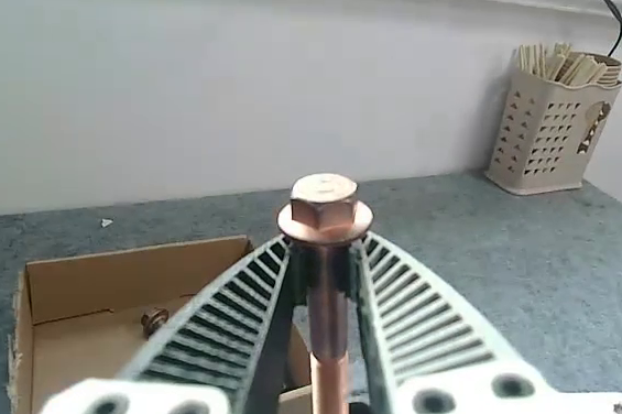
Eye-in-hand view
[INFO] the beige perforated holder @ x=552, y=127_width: 13 cm
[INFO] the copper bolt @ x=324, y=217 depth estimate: 10 cm
